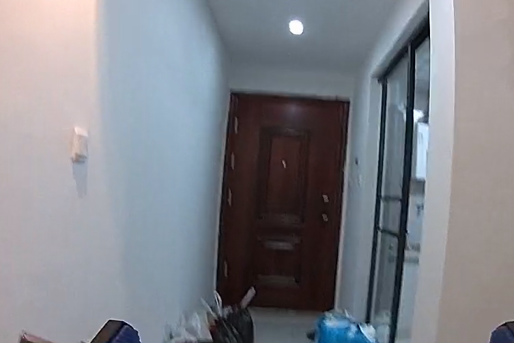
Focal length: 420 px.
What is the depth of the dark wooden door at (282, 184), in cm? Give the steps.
True span ≈ 205.3 cm
Endpoints: (273, 308), (289, 95)
Span in pixels = √((289 − 273)² + (308 − 95)²) = 214 px
Depth = focal length × true span ÷ span in pixels = 420 × 205.3 ÷ 214 = 402.9 cm
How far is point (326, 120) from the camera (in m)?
3.990
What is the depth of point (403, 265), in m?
2.313
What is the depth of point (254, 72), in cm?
391.7
